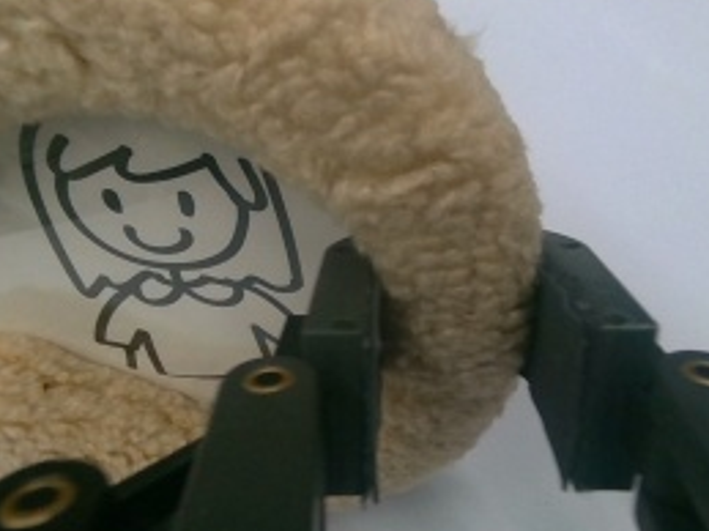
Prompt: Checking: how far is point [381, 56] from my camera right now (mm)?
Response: 72 millimeters

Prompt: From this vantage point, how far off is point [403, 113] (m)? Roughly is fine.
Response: 0.07 meters

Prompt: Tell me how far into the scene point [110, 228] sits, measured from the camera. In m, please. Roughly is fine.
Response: 0.10 meters

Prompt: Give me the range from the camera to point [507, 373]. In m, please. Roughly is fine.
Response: 0.09 meters

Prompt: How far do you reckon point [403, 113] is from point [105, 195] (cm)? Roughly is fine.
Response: 5 centimeters

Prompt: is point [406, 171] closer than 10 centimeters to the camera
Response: Yes

